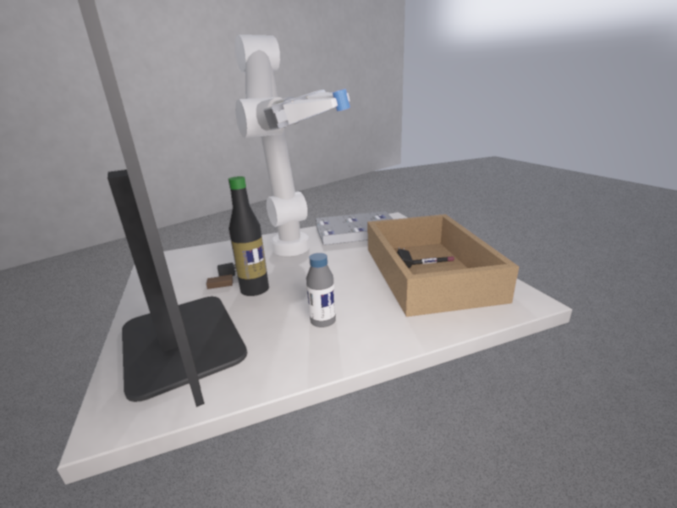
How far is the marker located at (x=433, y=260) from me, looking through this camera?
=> 79.3 centimetres
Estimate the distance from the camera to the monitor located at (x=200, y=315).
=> 63.7 centimetres
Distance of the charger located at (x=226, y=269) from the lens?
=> 77.4 centimetres
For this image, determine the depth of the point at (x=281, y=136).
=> 81.2 centimetres
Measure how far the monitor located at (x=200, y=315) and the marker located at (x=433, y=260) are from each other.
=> 49.7 centimetres
